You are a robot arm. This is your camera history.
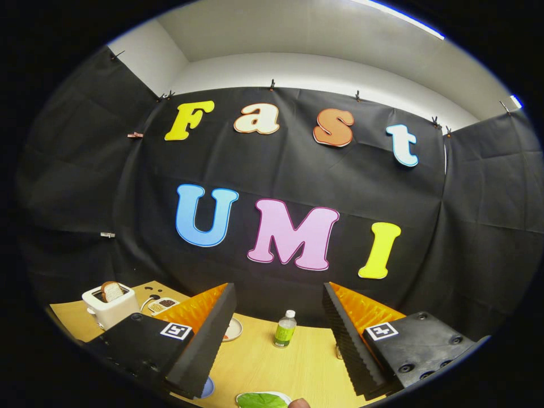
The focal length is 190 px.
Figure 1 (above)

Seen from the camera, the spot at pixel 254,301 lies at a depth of 30.4 in.
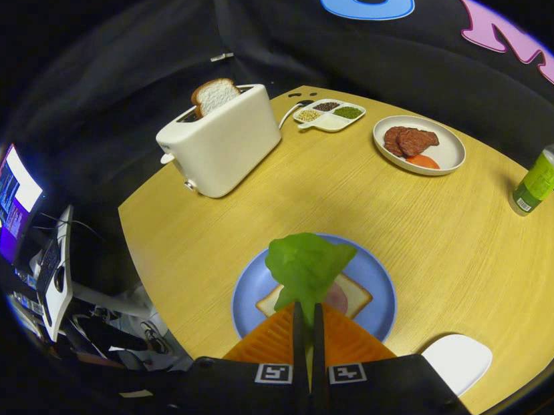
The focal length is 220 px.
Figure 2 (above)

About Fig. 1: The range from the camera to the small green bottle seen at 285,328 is 18.8 in.
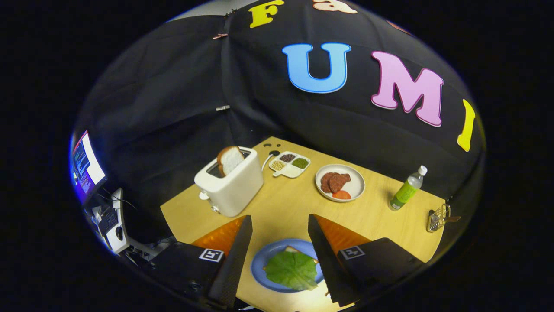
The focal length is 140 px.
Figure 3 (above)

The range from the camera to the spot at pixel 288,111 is 30.2 in.
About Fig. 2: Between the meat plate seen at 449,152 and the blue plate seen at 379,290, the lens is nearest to the blue plate.
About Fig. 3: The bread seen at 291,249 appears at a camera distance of 12.4 in.
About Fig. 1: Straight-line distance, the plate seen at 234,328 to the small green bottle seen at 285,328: 9.9 in.
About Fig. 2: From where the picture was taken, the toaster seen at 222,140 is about 13.7 in away.
